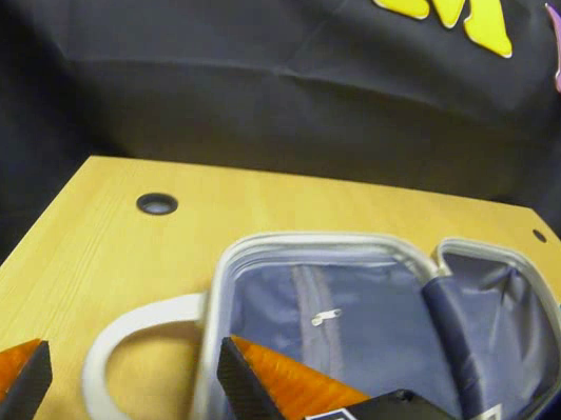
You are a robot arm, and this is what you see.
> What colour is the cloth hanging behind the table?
The cloth behind the table is black.
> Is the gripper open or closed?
The gripper is open, with its two fingers spread apart.
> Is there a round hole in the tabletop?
Yes, there is a dark round hole in the tabletop.
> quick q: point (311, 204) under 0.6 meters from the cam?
Yes.
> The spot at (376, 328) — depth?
0.223 meters.
